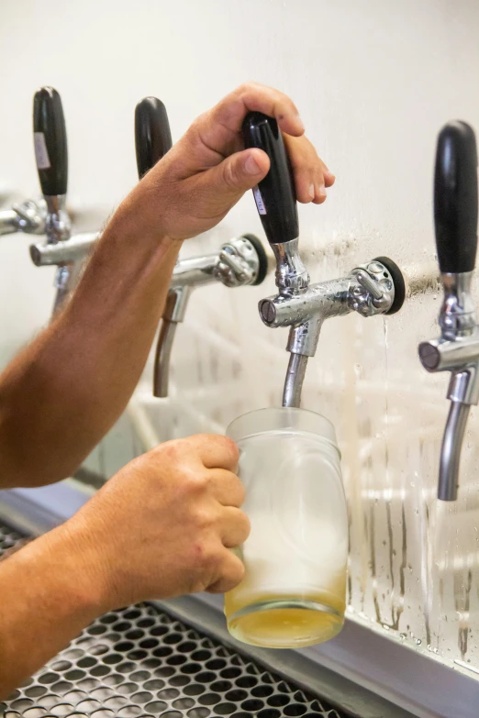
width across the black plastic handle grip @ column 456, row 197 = 0.026 meters.
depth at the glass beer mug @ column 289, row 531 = 0.770 meters.
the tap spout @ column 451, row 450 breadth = 0.012 meters.
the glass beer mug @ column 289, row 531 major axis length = 0.155 meters.
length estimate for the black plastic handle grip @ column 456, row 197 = 0.093 meters.
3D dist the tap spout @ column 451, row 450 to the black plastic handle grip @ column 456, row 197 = 0.160 meters.
